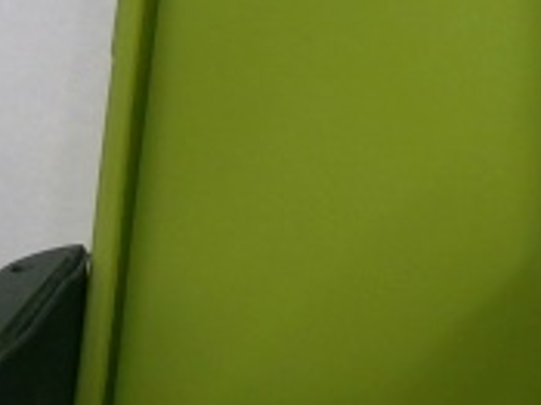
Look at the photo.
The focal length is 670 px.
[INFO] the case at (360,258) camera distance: 9.3 cm
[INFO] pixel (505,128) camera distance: 9.7 cm
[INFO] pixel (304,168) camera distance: 9.7 cm
